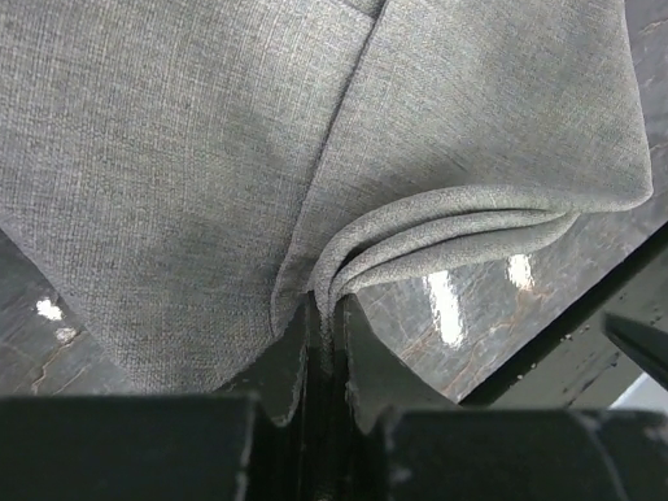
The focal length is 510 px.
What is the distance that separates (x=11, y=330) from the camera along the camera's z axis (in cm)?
13.9

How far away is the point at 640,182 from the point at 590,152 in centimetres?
3.0

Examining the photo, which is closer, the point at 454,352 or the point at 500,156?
the point at 500,156

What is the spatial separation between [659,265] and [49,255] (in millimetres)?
376

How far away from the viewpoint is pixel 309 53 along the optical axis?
6.00 inches

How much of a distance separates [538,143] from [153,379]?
0.571ft

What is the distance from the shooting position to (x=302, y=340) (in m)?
0.104

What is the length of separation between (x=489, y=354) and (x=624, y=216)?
12.2cm

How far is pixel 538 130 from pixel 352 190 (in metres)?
0.091

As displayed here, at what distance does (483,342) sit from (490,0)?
167 mm

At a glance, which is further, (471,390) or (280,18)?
(471,390)

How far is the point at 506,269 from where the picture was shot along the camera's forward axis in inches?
10.10

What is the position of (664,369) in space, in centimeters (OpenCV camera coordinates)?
(10.7, 3.8, 16.3)

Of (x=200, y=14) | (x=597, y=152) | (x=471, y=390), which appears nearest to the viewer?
(x=200, y=14)

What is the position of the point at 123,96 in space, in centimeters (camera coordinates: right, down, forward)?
(-5.5, -4.0, 13.1)

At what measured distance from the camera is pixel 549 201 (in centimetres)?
19.9

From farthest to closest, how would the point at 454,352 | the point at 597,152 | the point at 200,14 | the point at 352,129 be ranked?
the point at 454,352 > the point at 597,152 > the point at 352,129 > the point at 200,14

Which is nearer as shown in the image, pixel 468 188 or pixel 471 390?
pixel 468 188

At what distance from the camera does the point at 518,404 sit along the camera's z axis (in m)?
0.034

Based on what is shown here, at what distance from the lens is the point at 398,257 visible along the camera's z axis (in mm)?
168

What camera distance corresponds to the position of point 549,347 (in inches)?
12.44

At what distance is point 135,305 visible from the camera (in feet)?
0.492

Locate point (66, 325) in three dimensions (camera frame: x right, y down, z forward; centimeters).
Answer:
(-7.8, 2.2, 14.7)
